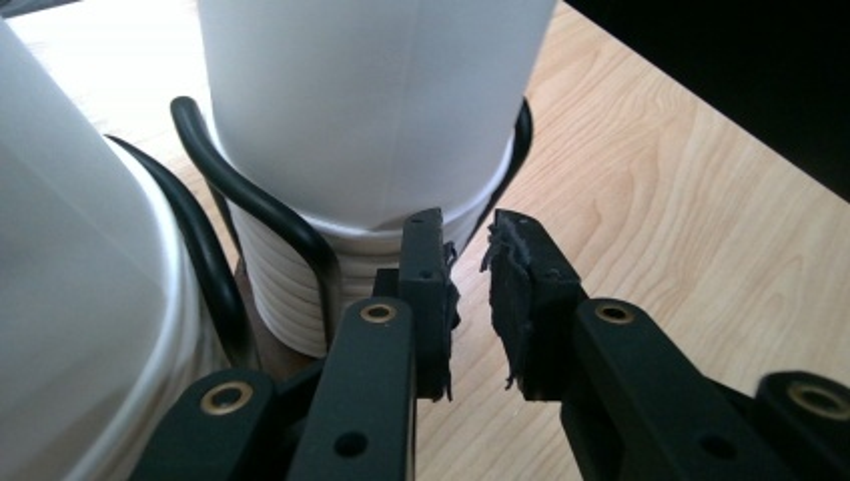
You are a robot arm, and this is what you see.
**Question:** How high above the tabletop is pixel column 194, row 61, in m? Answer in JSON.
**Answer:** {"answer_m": 0.000}

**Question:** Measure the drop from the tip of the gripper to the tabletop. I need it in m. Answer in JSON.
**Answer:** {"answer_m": 0.117}

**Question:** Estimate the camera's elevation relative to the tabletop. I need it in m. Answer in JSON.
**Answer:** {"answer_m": 0.214}

